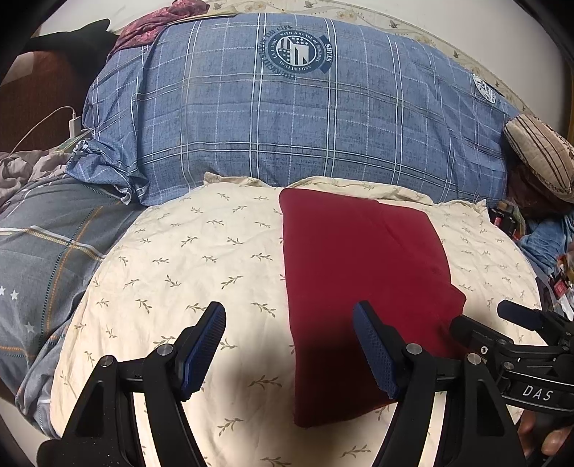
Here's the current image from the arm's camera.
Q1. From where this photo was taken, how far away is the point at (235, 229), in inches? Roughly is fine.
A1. about 12 in

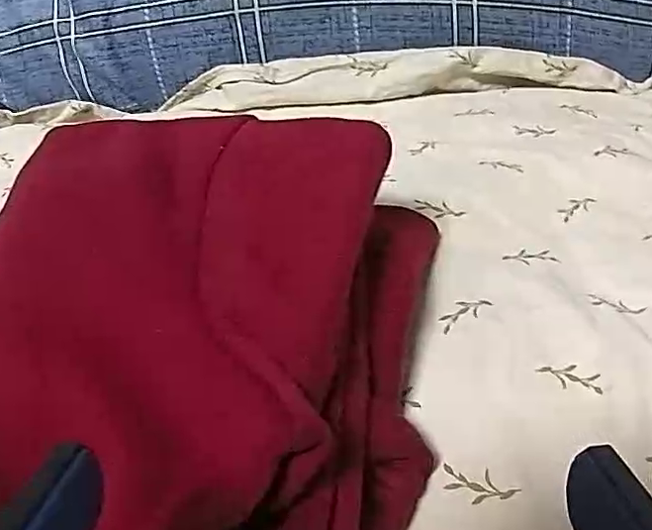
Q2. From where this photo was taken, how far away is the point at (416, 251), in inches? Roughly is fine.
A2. about 10 in

